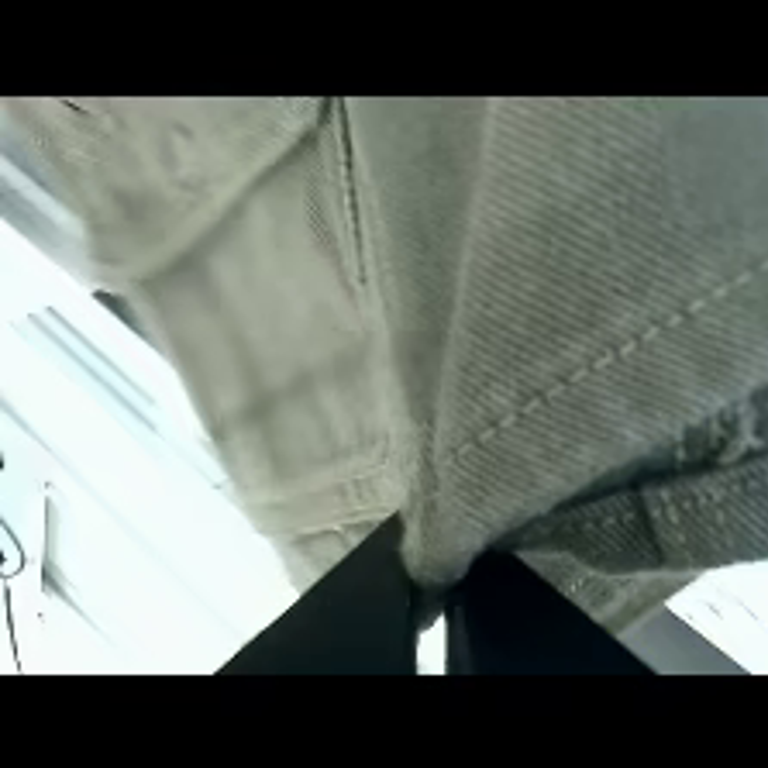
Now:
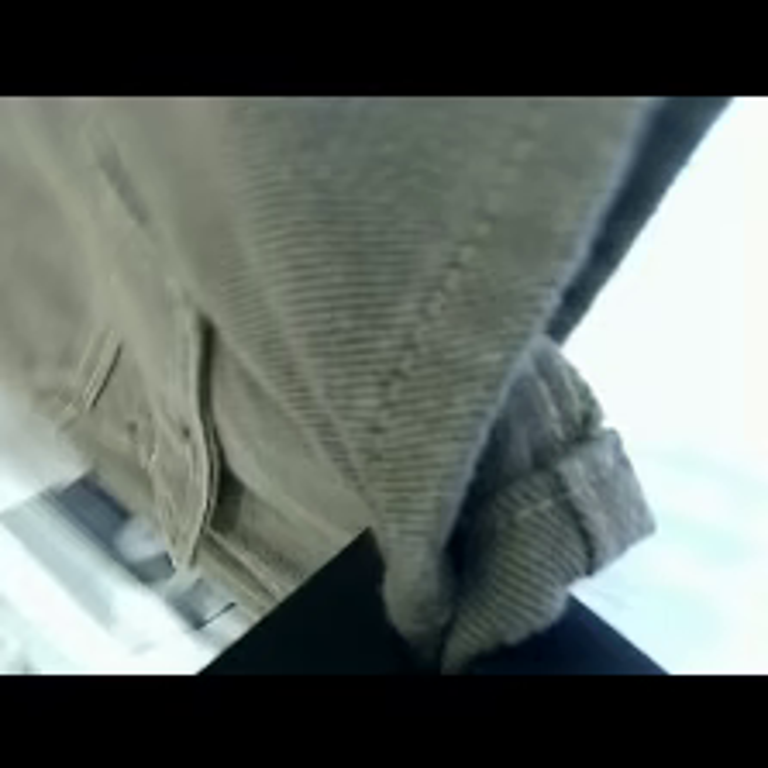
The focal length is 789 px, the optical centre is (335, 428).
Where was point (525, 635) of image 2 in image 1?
on the gripper
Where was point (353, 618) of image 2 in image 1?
on the gripper
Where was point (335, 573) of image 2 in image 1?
on the gripper
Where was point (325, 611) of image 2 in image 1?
on the gripper
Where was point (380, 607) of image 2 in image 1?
on the gripper
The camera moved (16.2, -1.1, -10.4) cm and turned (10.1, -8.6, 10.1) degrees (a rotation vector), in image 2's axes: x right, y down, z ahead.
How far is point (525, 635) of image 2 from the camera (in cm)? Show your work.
Same point in image 1: it moves with the camera, so can't triangulate
Depth by eye ≈ 10.7 cm
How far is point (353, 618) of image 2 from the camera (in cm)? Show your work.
Same point in image 1: it moves with the camera, so can't triangulate
Depth by eye ≈ 11.3 cm
